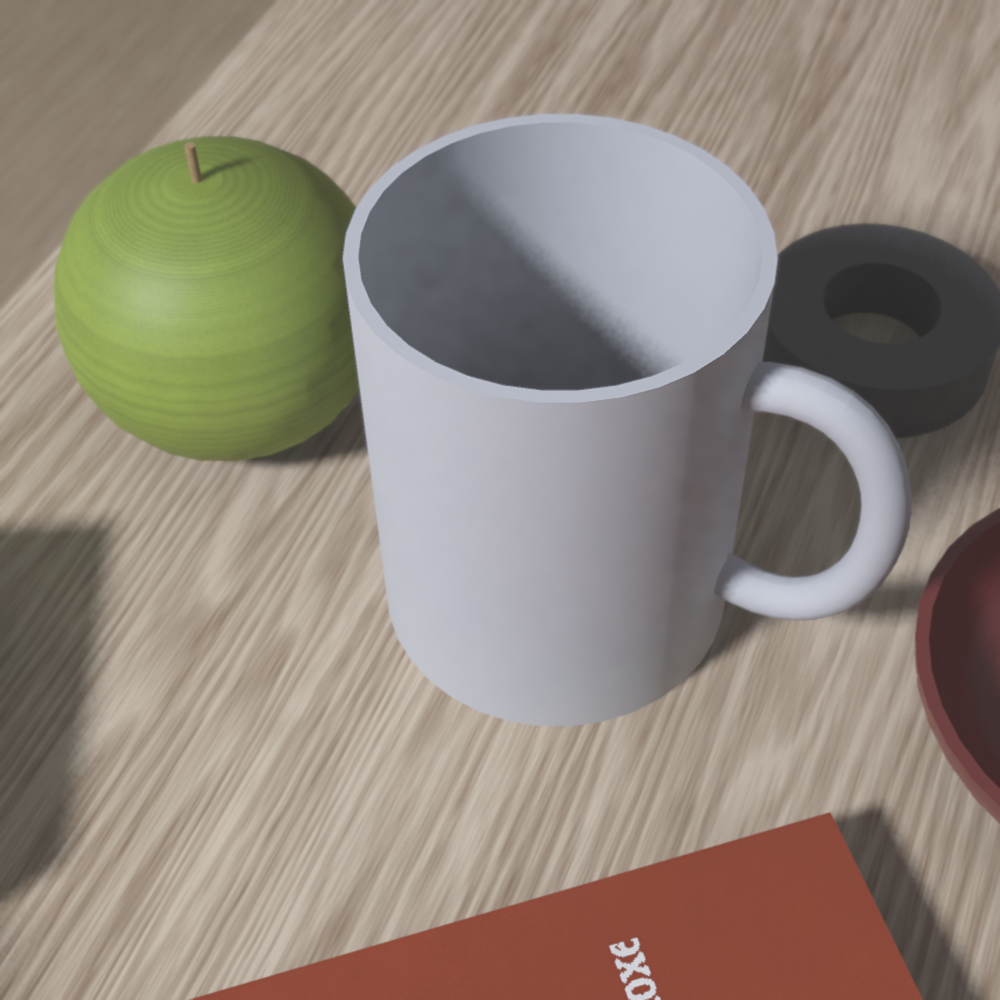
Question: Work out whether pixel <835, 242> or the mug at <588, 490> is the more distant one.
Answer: Pixel <835, 242>

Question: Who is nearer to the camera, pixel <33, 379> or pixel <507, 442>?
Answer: Pixel <507, 442>

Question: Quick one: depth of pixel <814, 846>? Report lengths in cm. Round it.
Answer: 32 centimetres

